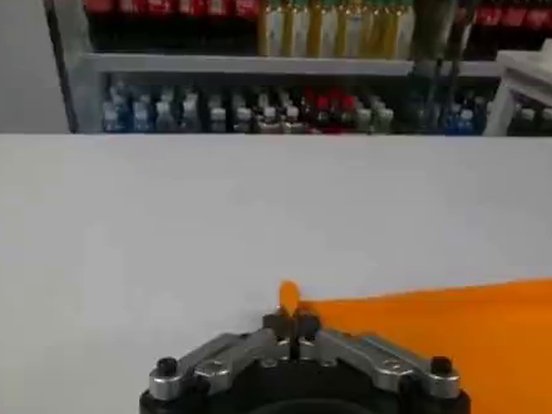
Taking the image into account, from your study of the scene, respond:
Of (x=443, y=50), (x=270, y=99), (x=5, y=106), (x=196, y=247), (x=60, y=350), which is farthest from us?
(x=5, y=106)

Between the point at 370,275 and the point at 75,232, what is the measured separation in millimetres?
208

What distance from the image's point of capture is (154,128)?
3.782ft

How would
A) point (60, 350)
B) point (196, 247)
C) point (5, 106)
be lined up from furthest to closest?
point (5, 106)
point (196, 247)
point (60, 350)

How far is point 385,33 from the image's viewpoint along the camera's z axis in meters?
1.156

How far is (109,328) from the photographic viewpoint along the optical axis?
22.0 centimetres

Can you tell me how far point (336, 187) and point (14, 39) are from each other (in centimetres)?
164.4

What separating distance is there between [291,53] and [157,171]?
85.6cm

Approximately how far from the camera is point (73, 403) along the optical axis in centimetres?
18.1

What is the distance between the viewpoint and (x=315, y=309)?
24.0cm

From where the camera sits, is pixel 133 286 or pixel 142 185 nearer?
pixel 133 286

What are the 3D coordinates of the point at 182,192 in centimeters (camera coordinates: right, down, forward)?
(-8.0, -1.2, 35.1)

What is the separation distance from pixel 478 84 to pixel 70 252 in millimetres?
1416

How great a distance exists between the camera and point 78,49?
40.55 inches

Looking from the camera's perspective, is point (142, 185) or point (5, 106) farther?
point (5, 106)

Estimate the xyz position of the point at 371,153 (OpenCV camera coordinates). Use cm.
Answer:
(10.2, -5.6, 44.6)

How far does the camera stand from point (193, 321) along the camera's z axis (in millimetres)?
229

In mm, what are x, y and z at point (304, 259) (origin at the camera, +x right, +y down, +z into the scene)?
(19, 36, 284)

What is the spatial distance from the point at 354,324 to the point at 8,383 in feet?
0.583

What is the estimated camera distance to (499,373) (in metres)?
0.211

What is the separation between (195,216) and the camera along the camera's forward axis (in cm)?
32.1

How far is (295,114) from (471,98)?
60.0 centimetres

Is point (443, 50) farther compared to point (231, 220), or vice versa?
point (443, 50)
